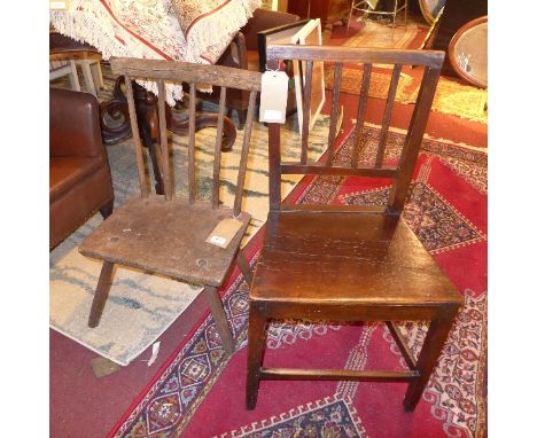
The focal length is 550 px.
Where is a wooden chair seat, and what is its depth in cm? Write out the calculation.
Position in the image: (347, 263)
Endpoints: (262, 253), (448, 279)
Size in the image = sqrt((448 - 262)^2 + (279 - 253)^2) = 188 px
Real size: about 44.0 cm
Distance = focal length * real size / size in the image = 550 * 44.0 / 188 = 128.7 cm
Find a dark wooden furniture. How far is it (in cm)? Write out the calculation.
Position in the image: (350, 239)
Endpoints: (343, 376), (360, 49)
Size in the image = sqrt((360 - 343)^2 + (376 - 49)^2) = 327 px
Real size: about 76.1 cm
Distance = focal length * real size / size in the image = 550 * 76.1 / 327 = 128.0 cm
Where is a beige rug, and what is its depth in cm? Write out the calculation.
Position in the image: (141, 289)
Endpoints: (65, 335), (295, 115)
Size in the image = sqrt((295 - 65)^2 + (335 - 115)^2) = 318 px
Real size: about 99.0 cm
Distance = focal length * real size / size in the image = 550 * 99.0 / 318 = 171.2 cm
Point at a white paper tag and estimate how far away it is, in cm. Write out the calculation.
Position in the image: (273, 96)
Endpoints: (271, 122), (275, 71)
Size in the image = sqrt((275 - 271)^2 + (122 - 71)^2) = 51 px
Real size: about 11.7 cm
Distance = focal length * real size / size in the image = 550 * 11.7 / 51 = 126.2 cm
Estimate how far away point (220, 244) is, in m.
1.39
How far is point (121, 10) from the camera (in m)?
1.57
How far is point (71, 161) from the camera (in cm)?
171.2
